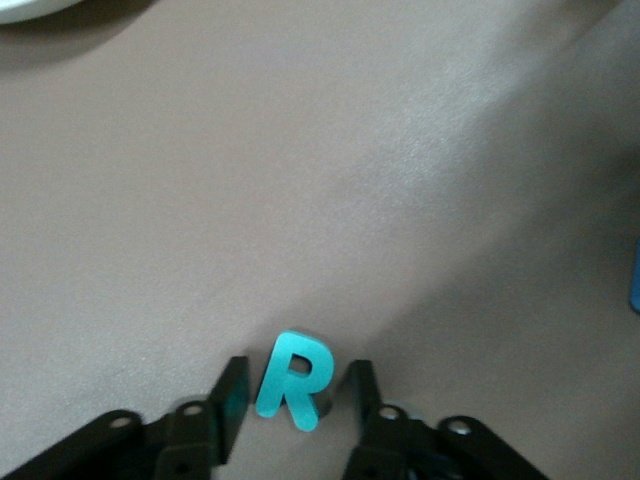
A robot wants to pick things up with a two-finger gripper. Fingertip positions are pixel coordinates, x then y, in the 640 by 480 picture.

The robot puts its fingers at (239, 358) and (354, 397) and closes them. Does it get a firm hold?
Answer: Yes

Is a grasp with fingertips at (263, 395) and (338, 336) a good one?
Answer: No

